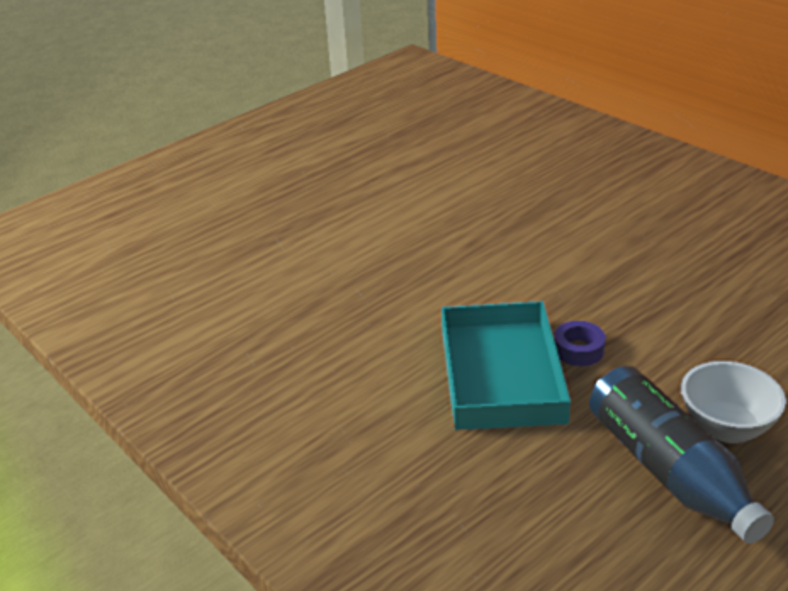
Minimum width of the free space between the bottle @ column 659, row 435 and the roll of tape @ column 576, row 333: 2.8 in
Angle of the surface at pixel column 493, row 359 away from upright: 90°
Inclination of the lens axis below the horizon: 36°
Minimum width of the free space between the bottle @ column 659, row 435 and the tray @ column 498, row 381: 0.7 in
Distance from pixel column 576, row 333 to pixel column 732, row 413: 6.9 in
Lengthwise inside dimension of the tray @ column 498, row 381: 6.0 in
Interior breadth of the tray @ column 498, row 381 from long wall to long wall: 4.1 in
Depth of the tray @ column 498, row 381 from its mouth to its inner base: 1.0 in
